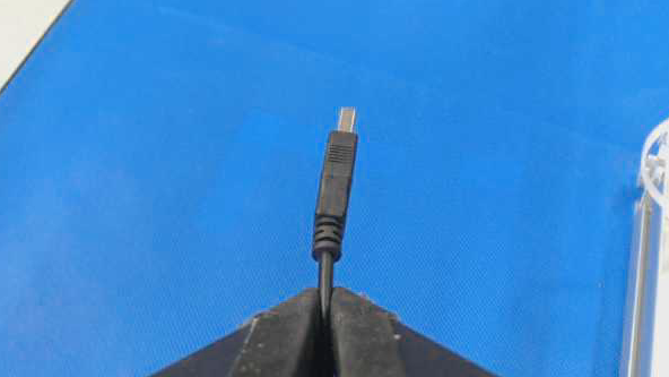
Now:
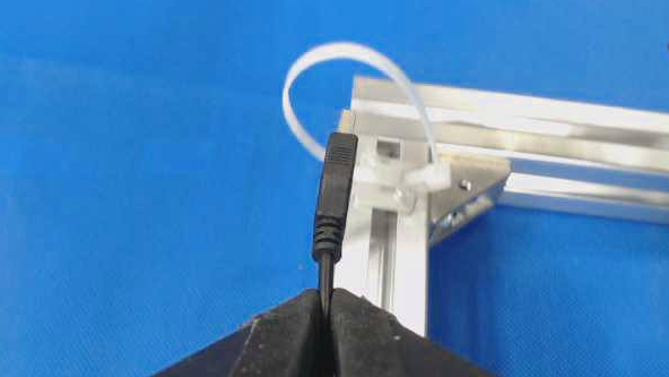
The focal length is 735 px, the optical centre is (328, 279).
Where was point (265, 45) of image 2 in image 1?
[565, 83]
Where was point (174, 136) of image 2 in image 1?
[488, 153]
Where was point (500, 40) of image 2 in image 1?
out of view
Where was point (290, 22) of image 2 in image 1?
[588, 65]
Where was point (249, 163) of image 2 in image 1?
[553, 187]
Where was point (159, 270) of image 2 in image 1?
[479, 267]
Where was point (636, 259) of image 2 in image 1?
out of view
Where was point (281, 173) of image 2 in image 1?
[582, 200]
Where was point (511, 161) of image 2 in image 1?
out of view
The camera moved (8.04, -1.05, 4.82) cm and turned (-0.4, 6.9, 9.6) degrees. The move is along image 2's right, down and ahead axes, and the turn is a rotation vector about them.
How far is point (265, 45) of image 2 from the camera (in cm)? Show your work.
Match in image 1: (565, 83)
Lens distortion: small
Corrected for the turn = (565, 83) rotated by (0.4, -6.9, -9.6) degrees = (436, 54)
Shift in x = 436 - 265 = 171 px
Pixels from centre = 436 - 328 = 108 px
Depth = (focal length * move right - pixels from centre * move ahead) / shift = (735 * 8.04 - 108 * 4.82) / 171 = (5909.4 - 520.56) / 171 = 5388.84 / 171 = 31.5 cm
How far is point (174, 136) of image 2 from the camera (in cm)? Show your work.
Match in image 1: (488, 153)
Lens distortion: small
Corrected for the turn = (488, 153) rotated by (0.4, -6.9, -9.6) degrees = (375, 133)
Shift in x = 375 - 174 = 201 px
Pixels from centre = 375 - 328 = 47 px
Depth = (focal length * move right - pixels from centre * move ahead) / shift = (735 * 8.04 - 47 * 4.82) / 201 = (5909.4 - 226.54) / 201 = 5682.86 / 201 = 28.3 cm
